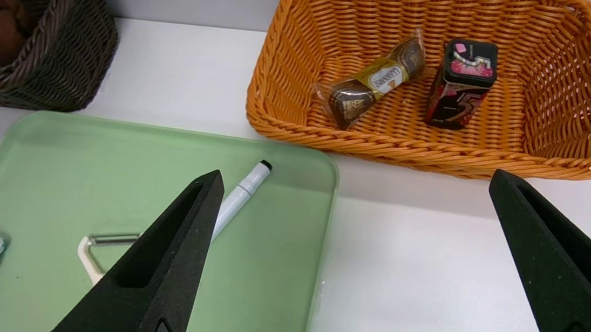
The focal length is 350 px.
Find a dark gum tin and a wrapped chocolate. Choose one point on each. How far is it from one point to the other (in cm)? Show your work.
Dark gum tin: at (462, 80), depth ≈ 29.6 cm
Wrapped chocolate: at (373, 80), depth ≈ 34.9 cm
Offset across the image ≈ 7.0 cm
Depth offset = 34.9 - 29.6 = 5.3 cm
Total distance = sqrt(offset across the image^2 + depth offset^2) = sqrt(7.0^2 + 5.3^2) = 8.8 cm
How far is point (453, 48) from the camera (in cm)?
30.0
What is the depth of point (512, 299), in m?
0.314
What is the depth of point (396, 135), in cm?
37.0
